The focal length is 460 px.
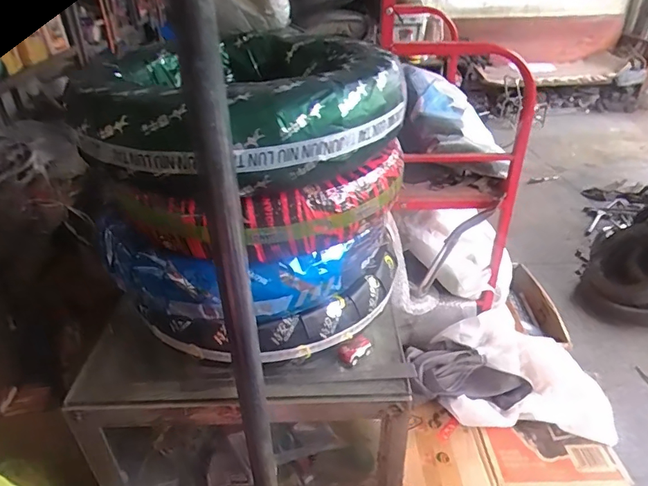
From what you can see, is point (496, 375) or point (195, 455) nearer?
point (195, 455)

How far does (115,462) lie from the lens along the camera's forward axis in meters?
0.659

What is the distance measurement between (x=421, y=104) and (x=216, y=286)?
0.709m

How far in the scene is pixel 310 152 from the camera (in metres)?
0.443

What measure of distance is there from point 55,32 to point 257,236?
181.7 centimetres

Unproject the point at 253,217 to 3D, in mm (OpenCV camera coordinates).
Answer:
(-73, -27, 480)

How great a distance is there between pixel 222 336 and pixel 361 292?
19.0 cm

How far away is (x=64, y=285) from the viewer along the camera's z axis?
56.07 inches

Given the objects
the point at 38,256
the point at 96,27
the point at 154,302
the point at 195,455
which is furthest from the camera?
the point at 96,27

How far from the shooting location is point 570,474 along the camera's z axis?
35.80 inches

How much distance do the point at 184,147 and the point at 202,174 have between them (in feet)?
0.097

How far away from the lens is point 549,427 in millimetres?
997

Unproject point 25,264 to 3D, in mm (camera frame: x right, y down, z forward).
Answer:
(-891, 63, 1373)

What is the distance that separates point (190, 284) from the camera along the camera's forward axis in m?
0.530

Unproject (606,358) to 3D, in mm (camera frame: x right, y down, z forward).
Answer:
(1107, 452, 1807)

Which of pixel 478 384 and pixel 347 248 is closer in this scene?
pixel 347 248

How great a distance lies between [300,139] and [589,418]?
3.162 feet

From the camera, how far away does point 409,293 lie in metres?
1.022

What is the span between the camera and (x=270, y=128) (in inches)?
16.62

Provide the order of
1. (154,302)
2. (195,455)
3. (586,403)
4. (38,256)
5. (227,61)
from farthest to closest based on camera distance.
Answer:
(38,256) → (586,403) → (195,455) → (227,61) → (154,302)

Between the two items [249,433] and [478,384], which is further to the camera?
[478,384]

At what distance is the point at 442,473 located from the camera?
0.902 m

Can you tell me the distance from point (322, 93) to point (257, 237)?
160 mm
